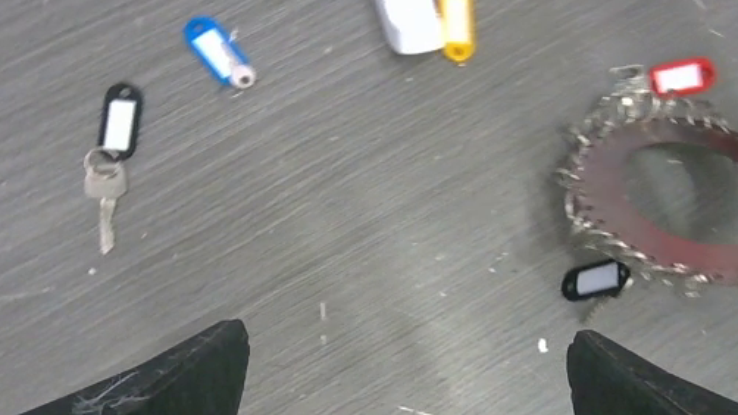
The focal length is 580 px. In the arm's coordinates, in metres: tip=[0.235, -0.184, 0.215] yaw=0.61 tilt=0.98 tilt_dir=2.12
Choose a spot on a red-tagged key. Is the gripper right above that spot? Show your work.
Red-tagged key: pixel (684, 77)
Spot straight below the gripper: (381, 330)
Gap right in the image: about 0.197 m
Gap up in the image: about 0.167 m
Image right, in the arm's axes = (cos(yaw), sin(yaw)) = (cos(0.61), sin(0.61)) = (0.820, 0.573)
Image up, in the arm's axes = (-sin(yaw), cos(yaw)) = (-0.573, 0.820)
Move = gap right * image right + gap up * image up = 0.197 * (0.820, 0.573) + 0.167 * (-0.573, 0.820) = (0.066, 0.250) m
Target = tip + move = (0.235, -0.184) + (0.066, 0.250) = (0.301, 0.066) m
Length of the move = sqrt(0.066^2 + 0.250^2) = 0.259 m
Lined up (within 0.02 m)? 0.259 >= 0.02, so no
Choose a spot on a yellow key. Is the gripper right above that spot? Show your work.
Yellow key: pixel (455, 2)
Spot straight below the gripper: (381, 330)
Gap right in the image: about 0.043 m
Gap up in the image: about 0.207 m
Image right, in the arm's axes = (cos(yaw), sin(yaw)) = (cos(0.61), sin(0.61)) = (0.820, 0.573)
Image up, in the arm's axes = (-sin(yaw), cos(yaw)) = (-0.573, 0.820)
Move = gap right * image right + gap up * image up = 0.043 * (0.820, 0.573) + 0.207 * (-0.573, 0.820) = (-0.083, 0.194) m
Target = tip + move = (0.235, -0.184) + (-0.083, 0.194) = (0.152, 0.010) m
Length of the move = sqrt((-0.083)^2 + 0.194^2) = 0.211 m
Lined up (within 0.02 m)? 0.211 >= 0.02, so no
